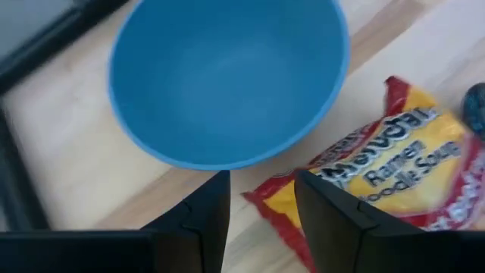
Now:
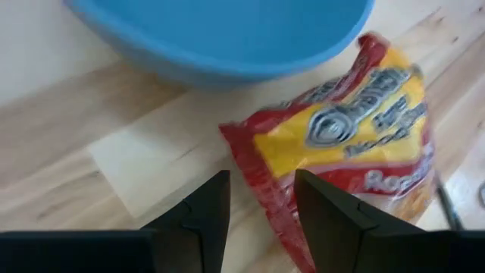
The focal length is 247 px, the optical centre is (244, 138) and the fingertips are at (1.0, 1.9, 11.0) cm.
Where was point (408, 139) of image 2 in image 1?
[415, 189]
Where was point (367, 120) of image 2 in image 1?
[358, 177]
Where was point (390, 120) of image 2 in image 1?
[387, 173]
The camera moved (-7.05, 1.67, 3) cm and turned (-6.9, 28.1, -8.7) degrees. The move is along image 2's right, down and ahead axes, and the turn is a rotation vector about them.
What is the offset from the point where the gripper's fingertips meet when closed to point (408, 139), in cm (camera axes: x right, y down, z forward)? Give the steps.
In image 1: (415, 189)
Lens distortion: small
Corrected for the turn = (415, 189) rotated by (6.9, -28.1, 8.7) degrees = (266, 165)
Parallax in x = 266 - 408 = -142 px
Pixels from centre = 266 - 244 = 22 px
Depth = (focal length * move right - pixels from centre * move ahead) / parallax = (247 * (-7.05) - 22 * 3) / (-142) = (-1741.35 - 66) / (-142) = -1807.35 / (-142) = 12.7 cm
Right of the camera: about 8.6 cm
Down from the camera: about 0.1 cm
Offset = (right, down, depth) - fingertips = (8.6, 0.1, 12.7) - (1.0, 1.9, 11.0) = (7.6, -1.8, 1.7) cm
Would closing now pinch that exact spot? no
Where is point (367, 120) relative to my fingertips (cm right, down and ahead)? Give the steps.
In image 1: (358, 177)
Lens distortion: small
Corrected for the turn = (358, 177) rotated by (6.9, -28.1, 8.7) degrees = (225, 151)
Parallax in x = 225 - 367 = -142 px
Pixels from centre = 225 - 244 = -19 px
Depth = (focal length * move right - pixels from centre * move ahead) / parallax = (247 * (-7.05) - (-19) * 3) / (-142) = (-1741.35 - (-57)) / (-142) = -1684.35 / (-142) = 11.9 cm
Right of the camera = (x - centre x) * depth / focal length = (367 - 244) * 11.9 / 247 = 5.9 cm
Down from the camera = (y - centre y) * depth / focal length = (120 - 138) * 11.9 / 247 = -0.9 cm
Offset = (right, down, depth) - fingertips = (5.9, -0.9, 11.9) - (1.0, 1.9, 11.0) = (4.9, -2.8, 0.9) cm
Would closing now pinch that exact spot? no
